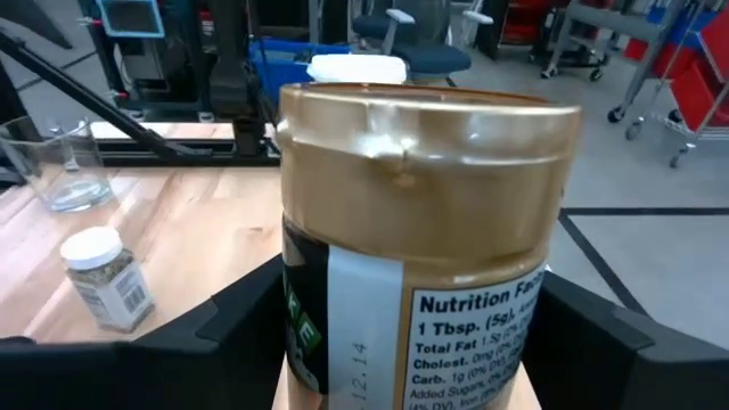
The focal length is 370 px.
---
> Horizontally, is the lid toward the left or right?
Left.
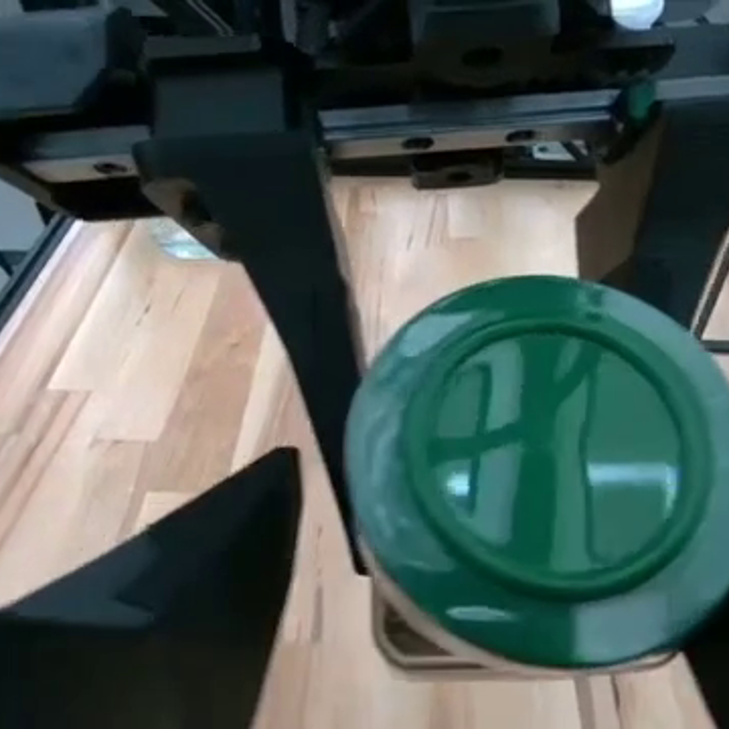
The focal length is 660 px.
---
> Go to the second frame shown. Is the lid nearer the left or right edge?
Right.
